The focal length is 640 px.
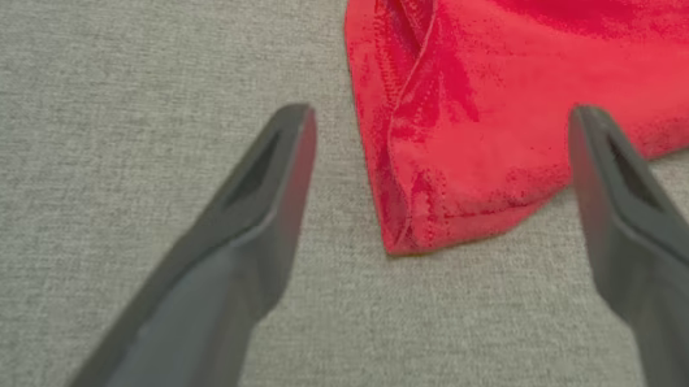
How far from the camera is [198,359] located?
7.4cm

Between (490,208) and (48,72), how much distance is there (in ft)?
0.47

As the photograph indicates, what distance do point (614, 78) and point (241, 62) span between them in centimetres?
13.8

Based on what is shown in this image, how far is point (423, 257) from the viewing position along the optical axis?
188mm

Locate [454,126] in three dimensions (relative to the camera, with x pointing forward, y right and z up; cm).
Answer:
(20.5, 3.7, 2.2)

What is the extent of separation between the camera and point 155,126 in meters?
0.20

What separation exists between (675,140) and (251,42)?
0.514 feet

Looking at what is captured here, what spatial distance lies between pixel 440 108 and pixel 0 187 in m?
0.13

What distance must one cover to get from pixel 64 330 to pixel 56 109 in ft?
0.23

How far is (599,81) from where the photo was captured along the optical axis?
0.23m

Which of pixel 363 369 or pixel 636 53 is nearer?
pixel 363 369

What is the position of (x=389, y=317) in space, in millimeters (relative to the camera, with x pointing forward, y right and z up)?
(178, 13, -33)

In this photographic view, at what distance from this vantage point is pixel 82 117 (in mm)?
198

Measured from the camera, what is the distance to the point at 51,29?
0.711 ft

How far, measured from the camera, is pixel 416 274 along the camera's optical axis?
7.29 inches

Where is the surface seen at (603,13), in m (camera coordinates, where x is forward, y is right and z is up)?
(0.243, 0.107, 0.074)

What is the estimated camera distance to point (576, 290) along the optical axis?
0.609ft

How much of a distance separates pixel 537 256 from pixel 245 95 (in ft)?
0.35

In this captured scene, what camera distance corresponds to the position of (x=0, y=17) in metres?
0.22
